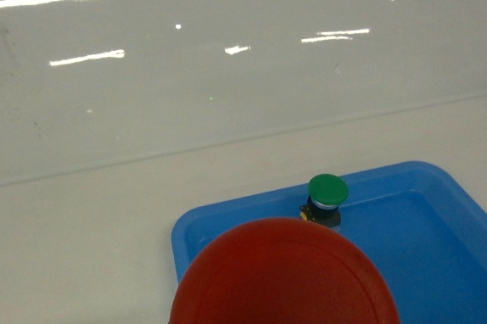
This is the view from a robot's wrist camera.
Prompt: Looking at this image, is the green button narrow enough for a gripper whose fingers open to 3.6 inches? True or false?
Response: True

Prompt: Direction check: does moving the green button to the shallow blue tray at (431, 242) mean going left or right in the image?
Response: Right

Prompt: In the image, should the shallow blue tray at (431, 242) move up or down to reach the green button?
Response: Up

